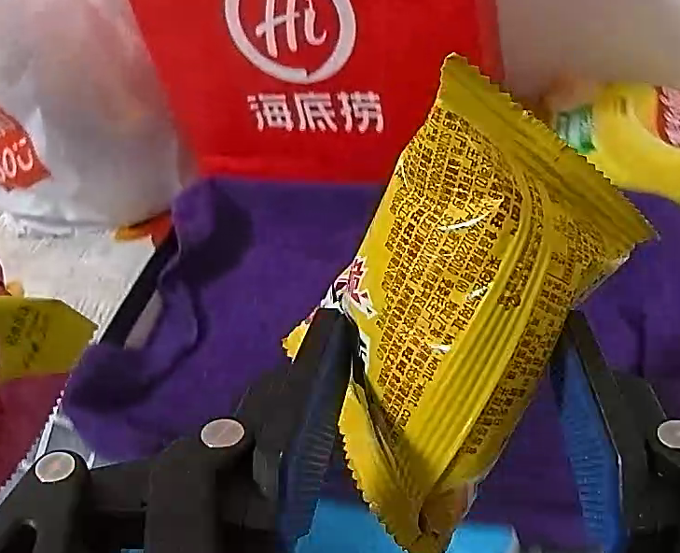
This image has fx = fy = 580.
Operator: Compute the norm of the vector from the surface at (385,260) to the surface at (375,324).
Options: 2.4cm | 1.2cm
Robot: 1.2cm
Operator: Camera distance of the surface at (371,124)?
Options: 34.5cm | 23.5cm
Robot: 34.5cm
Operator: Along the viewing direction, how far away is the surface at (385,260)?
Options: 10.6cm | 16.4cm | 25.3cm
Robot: 10.6cm
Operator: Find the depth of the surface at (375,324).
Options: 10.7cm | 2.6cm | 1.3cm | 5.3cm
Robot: 10.7cm
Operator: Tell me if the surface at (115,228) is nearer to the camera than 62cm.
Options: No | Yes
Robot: Yes
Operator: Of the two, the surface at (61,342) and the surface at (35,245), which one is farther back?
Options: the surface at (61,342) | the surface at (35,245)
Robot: the surface at (35,245)
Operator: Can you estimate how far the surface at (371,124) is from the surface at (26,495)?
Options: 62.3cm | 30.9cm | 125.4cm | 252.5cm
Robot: 30.9cm
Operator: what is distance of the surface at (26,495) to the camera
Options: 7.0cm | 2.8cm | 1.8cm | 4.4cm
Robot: 7.0cm
